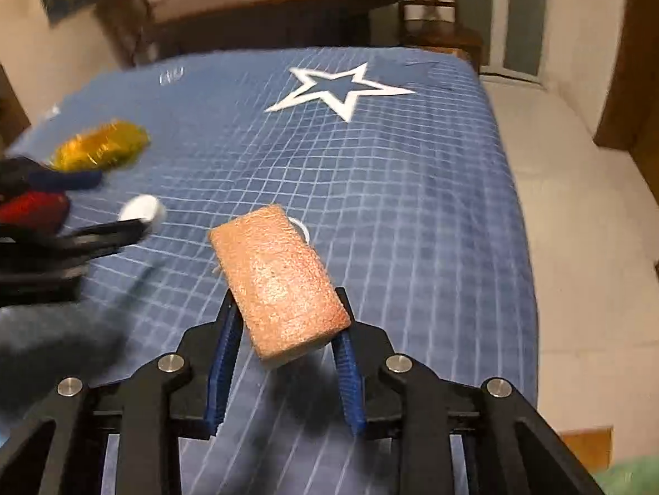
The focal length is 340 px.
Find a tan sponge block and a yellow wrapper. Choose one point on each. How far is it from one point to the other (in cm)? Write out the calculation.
Tan sponge block: at (287, 299), depth ≈ 9.7 cm
Yellow wrapper: at (114, 143), depth ≈ 30.7 cm
Difference across the image ≈ 19.5 cm
Depth difference = 30.7 − 9.7 = 21.0 cm
Straight-line distance = √(difference across the image² + depth difference²) = √(19.5² + 21.0²) = 28.7 cm
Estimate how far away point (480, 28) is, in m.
1.67
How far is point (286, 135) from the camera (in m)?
0.29
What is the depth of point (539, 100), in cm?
161.1
